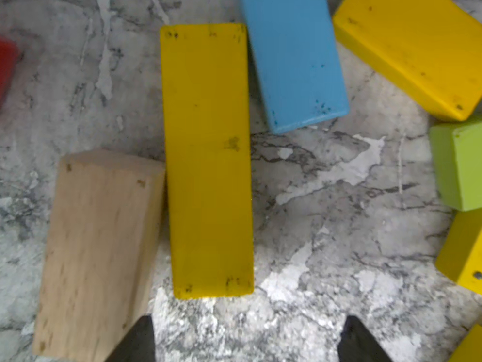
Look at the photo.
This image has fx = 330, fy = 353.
If I put my fingers on the left side of the short yellow block at (x=398, y=23), from the camera's view, are they between the short yellow block at (x=398, y=23) and the yellow bar at (x=204, y=57)?
yes
To drag the yellow bar at (x=204, y=57) away from the short yellow block at (x=398, y=23), should I pull it leftward in the picture?
yes
